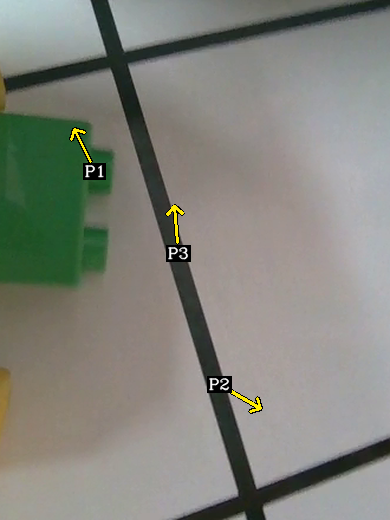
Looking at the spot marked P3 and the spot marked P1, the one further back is the spot marked P3.
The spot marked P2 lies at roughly 102 mm from the camera.
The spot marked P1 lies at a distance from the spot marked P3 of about 29 mm.
